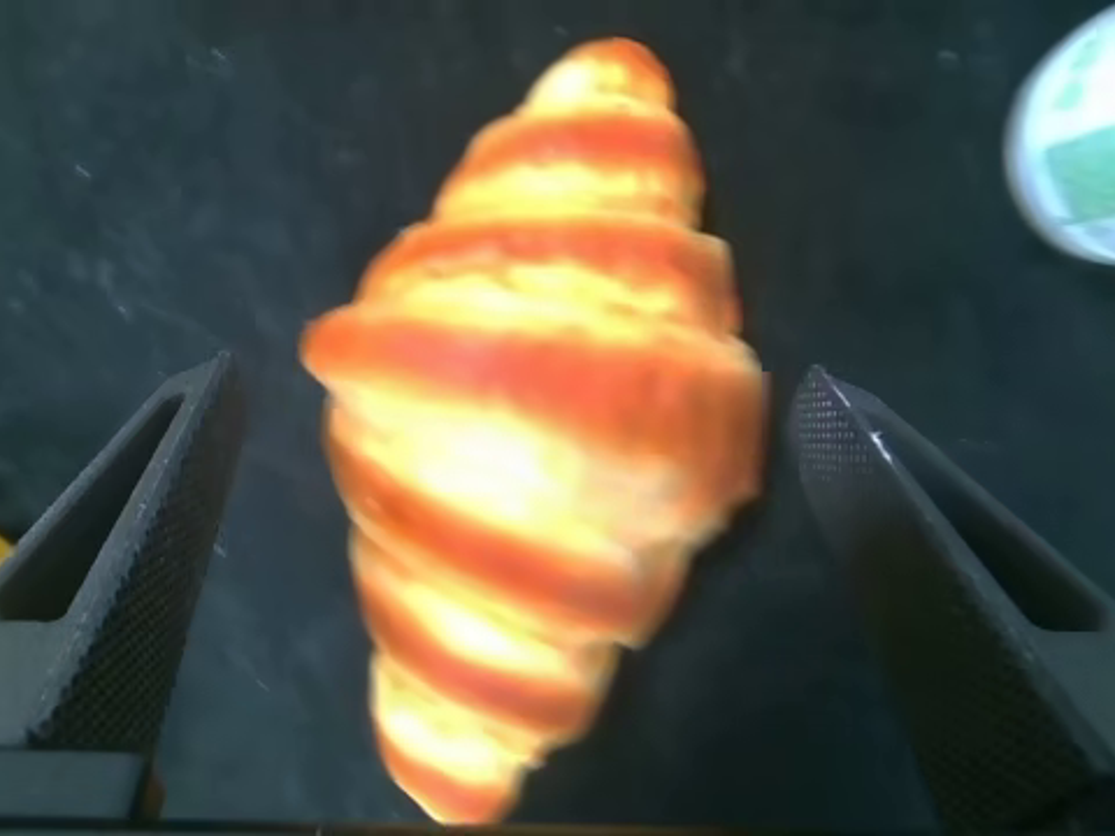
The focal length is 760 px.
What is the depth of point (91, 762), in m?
0.062
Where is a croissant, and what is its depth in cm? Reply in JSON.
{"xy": [535, 368], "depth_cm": 11.2}
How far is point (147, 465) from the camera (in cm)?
9.6
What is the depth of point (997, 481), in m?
0.156
